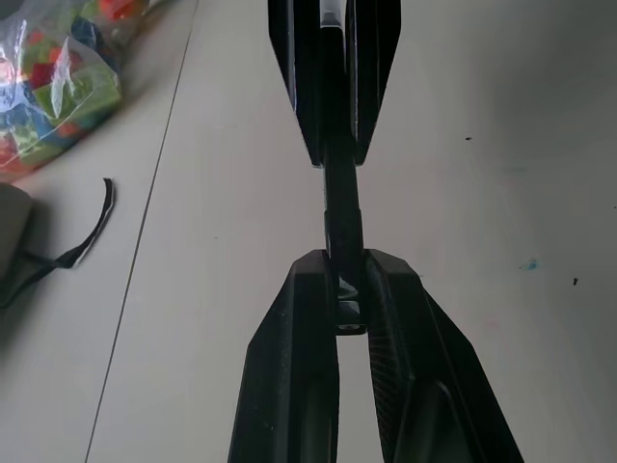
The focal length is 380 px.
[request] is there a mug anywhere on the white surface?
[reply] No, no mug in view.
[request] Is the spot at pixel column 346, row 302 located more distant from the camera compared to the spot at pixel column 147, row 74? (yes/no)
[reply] No
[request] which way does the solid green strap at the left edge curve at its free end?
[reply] The strap at the left edge is black, not green, and its free end curves upward.
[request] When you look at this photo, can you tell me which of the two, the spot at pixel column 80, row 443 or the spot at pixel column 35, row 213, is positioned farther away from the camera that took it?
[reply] I think the spot at pixel column 35, row 213.
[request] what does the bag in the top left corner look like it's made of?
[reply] It looks like clear, thin plastic.
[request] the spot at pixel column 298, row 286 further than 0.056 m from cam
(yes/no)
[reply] Yes
